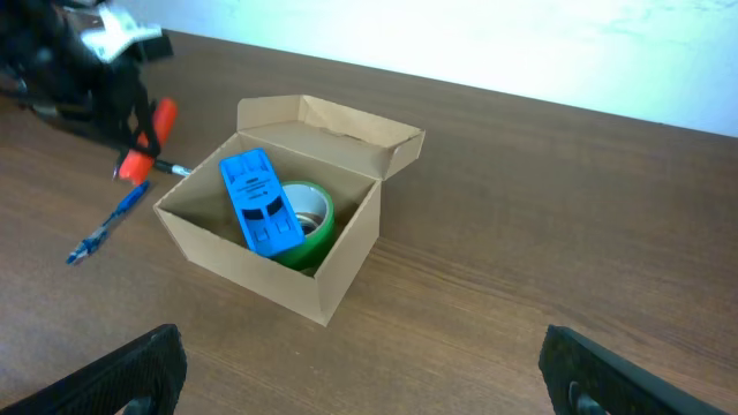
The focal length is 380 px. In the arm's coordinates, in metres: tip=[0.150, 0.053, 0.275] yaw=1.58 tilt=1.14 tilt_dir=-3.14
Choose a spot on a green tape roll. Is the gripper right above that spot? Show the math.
Green tape roll: at (311, 202)
Where the gripper would land: below the picture
Offset right in the picture ≈ -0.063 m
Offset up in the picture ≈ 0.248 m
Picture right, in the arm's axes = (cos(yaw), sin(yaw)) = (cos(1.58), sin(1.58)) = (-0.009, 1.000)
Picture up, in the arm's axes = (-sin(yaw), cos(yaw)) = (-1.000, -0.009)
Move = offset right × picture right + offset up × picture up = -0.063 × (-0.009, 1.000) + 0.248 × (-1.000, -0.009) = (-0.247, -0.065) m
New position = tip + move = (0.150, 0.053) + (-0.247, -0.065) = (-0.097, -0.012) m
Distance to move = √((-0.247)² + (-0.065)²) = 0.255 m
Lined up (within 0.02 m)? 0.255 ≥ 0.02, so no
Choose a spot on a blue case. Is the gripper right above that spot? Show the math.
Blue case: at (268, 219)
Where the gripper would land: below the picture
Offset right in the picture ≈ -0.099 m
Offset up in the picture ≈ 0.199 m
Picture right, in the arm's axes = (cos(yaw), sin(yaw)) = (cos(1.58), sin(1.58)) = (-0.009, 1.000)
Picture up, in the arm's axes = (-sin(yaw), cos(yaw)) = (-1.000, -0.009)
Move = offset right × picture right + offset up × picture up = -0.099 × (-0.009, 1.000) + 0.199 × (-1.000, -0.009) = (-0.198, -0.101) m
New position = tip + move = (0.150, 0.053) + (-0.198, -0.101) = (-0.048, -0.048) m
Distance to move = √((-0.198)² + (-0.101)²) = 0.222 m
Lined up (within 0.02 m)? 0.222 ≥ 0.02, so no
